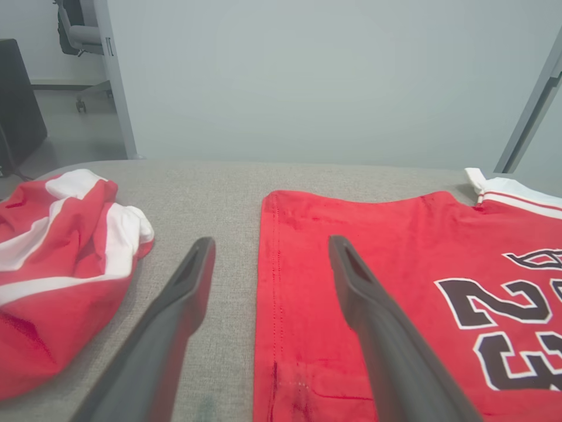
What depth would a depth sensor at the camera report for point (x=305, y=215) in centimeters? Format: JSON
Answer: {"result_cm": 28.9}
What distance separates point (x=314, y=250) from the camera in centimeters? Format: JSON
Answer: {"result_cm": 24.8}
Nearer to camera: point (x=379, y=150), or point (x=142, y=30)? Format: JSON
Answer: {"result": "point (x=142, y=30)"}
Which of these two is further from the camera: point (x=19, y=124), point (x=426, y=196)? Format: JSON
Answer: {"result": "point (x=19, y=124)"}
How far off is point (x=248, y=248) from point (x=379, y=150) in centimeters? Format: JSON
Answer: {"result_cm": 60.3}
What depth does the camera see point (x=248, y=248) at in centimeters? Format: JSON
Answer: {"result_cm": 25.3}
